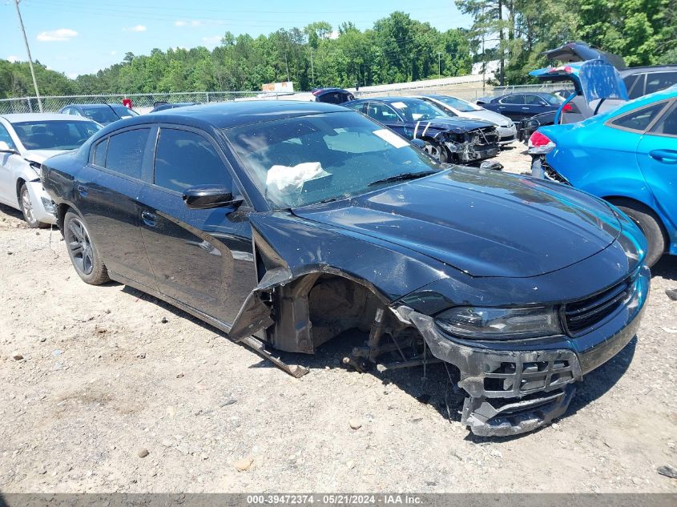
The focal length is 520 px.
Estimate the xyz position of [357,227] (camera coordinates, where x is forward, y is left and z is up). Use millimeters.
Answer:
(2871, -105, 145)

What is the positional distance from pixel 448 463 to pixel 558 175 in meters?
3.41

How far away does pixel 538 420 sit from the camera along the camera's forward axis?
2.57 meters

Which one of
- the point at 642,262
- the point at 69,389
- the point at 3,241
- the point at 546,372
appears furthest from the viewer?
the point at 3,241

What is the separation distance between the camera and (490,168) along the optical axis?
476 centimetres

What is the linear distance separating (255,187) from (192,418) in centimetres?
146

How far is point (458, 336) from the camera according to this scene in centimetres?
244

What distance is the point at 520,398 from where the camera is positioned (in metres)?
2.54

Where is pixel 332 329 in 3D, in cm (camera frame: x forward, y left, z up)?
(342, 4, -50)

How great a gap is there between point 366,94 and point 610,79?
27.4 m

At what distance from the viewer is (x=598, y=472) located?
244 cm

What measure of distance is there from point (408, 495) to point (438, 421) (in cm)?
57

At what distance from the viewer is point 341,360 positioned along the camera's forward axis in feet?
11.7

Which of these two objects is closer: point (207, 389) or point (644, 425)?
point (644, 425)

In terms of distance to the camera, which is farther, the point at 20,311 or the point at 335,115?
the point at 20,311

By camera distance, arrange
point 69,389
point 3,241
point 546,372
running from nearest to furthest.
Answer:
point 546,372 → point 69,389 → point 3,241

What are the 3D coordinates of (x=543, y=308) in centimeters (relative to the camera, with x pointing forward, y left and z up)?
(241, -94, -25)

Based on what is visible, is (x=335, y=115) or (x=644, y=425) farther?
(x=335, y=115)

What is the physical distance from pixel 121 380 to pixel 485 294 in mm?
2619

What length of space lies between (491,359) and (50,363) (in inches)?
130

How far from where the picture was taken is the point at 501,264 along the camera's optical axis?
98.1 inches

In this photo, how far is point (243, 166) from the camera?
3367mm

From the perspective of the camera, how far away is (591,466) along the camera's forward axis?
2.48 meters
